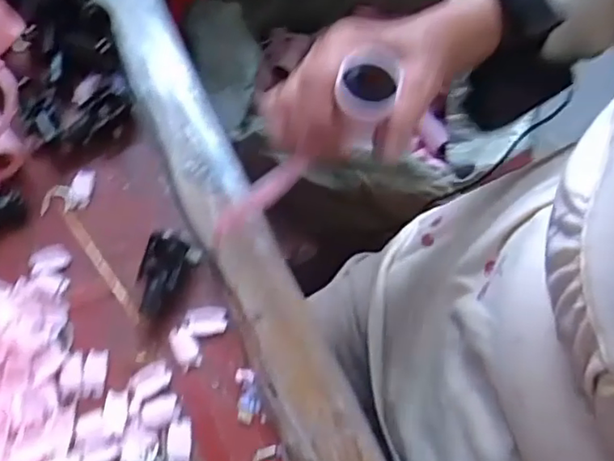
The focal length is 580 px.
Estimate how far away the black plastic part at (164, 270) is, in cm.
36.6
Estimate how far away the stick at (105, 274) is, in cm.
38.3
